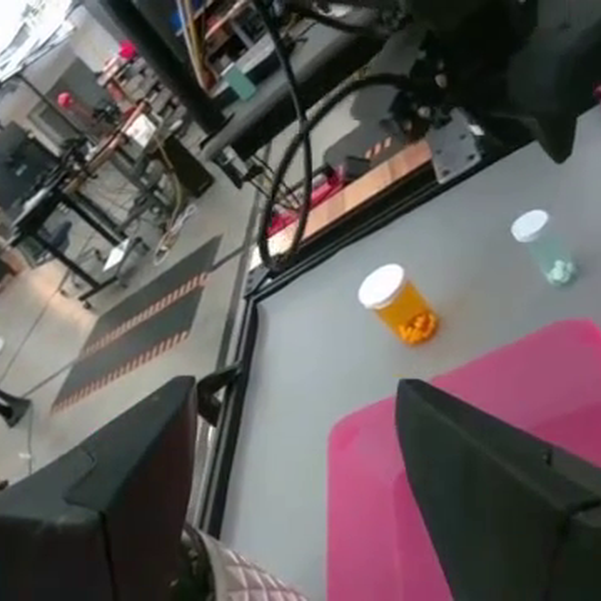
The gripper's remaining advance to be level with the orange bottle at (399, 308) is 33.9 centimeters.
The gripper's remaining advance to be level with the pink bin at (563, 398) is 20.4 centimeters.
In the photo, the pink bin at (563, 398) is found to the right of the gripper.
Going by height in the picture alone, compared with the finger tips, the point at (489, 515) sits lower.
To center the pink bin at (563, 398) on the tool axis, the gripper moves 18.8 centimeters right and 11.6 centimeters down.
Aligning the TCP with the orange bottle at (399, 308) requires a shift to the right.
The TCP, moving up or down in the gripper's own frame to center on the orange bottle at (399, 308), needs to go 10.5 centimeters down.
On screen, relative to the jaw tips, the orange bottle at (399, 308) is higher.
